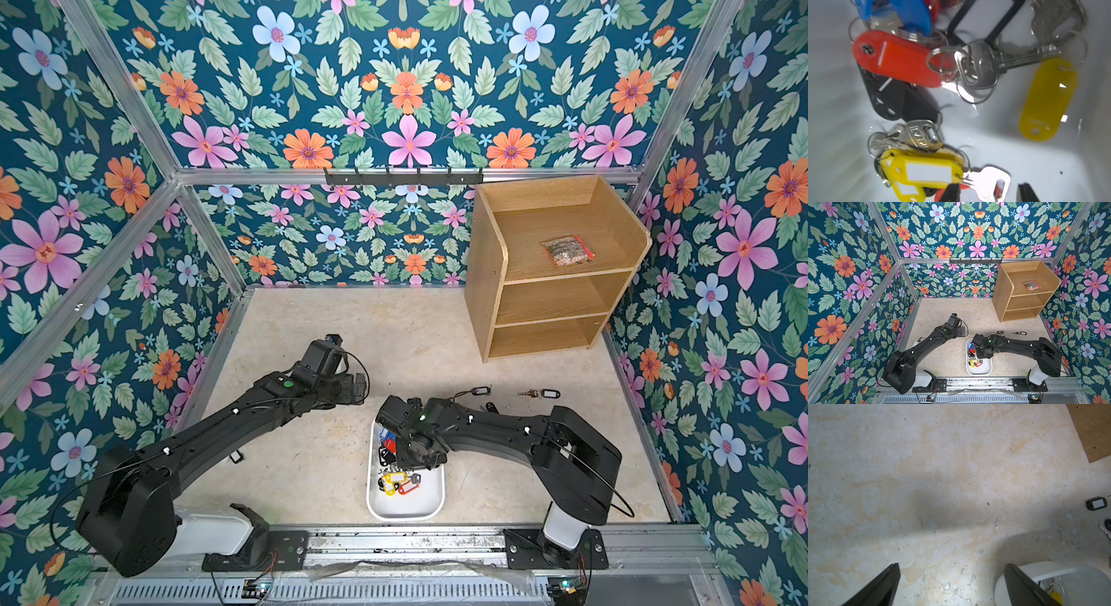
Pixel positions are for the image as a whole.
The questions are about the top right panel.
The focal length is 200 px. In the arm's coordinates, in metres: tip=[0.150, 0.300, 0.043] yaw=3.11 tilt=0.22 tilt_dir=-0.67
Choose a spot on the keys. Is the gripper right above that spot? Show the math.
Keys: at (936, 57)
Where the gripper would land: (990, 148)
Error right in the image ≈ -0.028 m
Error up in the image ≈ 0.058 m
Image right, in the arm's axes = (cos(yaw), sin(yaw)) = (cos(3.11), sin(3.11)) = (-1.000, 0.032)
Image up, in the arm's axes = (-sin(yaw), cos(yaw)) = (-0.032, -1.000)
Move = error right × image right + error up × image up = -0.028 × (-1.000, 0.032) + 0.058 × (-0.032, -1.000) = (0.026, -0.059) m
New position = tip + move = (0.150, 0.300) + (0.026, -0.059) = (0.176, 0.241) m
Distance to move = √(0.026² + (-0.059)²) = 0.064 m
Lined up (within 0.02 m)? 0.064 ≥ 0.02, so no
